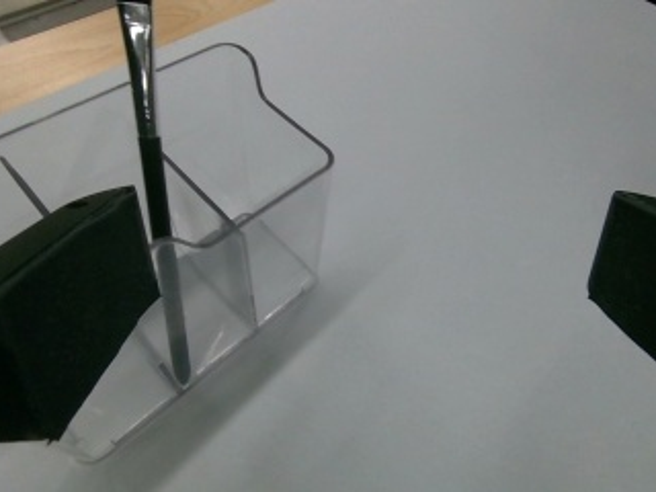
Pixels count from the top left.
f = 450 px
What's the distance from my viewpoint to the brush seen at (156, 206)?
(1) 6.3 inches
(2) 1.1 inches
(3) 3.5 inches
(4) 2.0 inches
(1) 6.3 inches

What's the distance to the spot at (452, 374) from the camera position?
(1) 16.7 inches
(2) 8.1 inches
(2) 8.1 inches

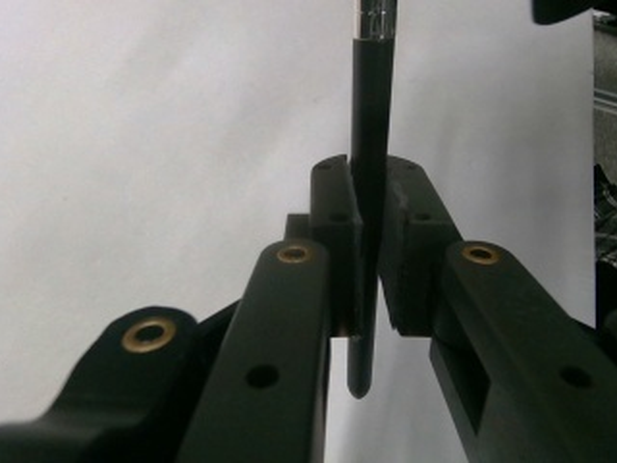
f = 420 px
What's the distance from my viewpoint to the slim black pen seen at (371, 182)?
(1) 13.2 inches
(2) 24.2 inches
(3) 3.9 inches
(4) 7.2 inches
(3) 3.9 inches

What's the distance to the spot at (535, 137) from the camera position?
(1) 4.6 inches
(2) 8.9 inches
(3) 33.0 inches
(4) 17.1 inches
(2) 8.9 inches

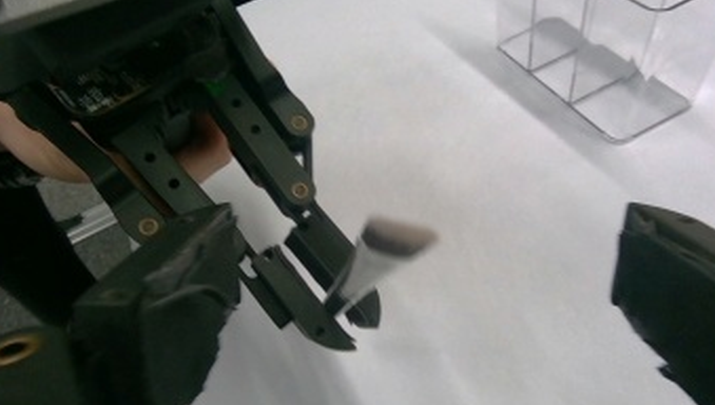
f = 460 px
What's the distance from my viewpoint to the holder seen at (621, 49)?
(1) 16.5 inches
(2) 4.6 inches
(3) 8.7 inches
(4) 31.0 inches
(3) 8.7 inches

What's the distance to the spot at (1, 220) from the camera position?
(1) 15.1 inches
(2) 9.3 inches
(1) 15.1 inches

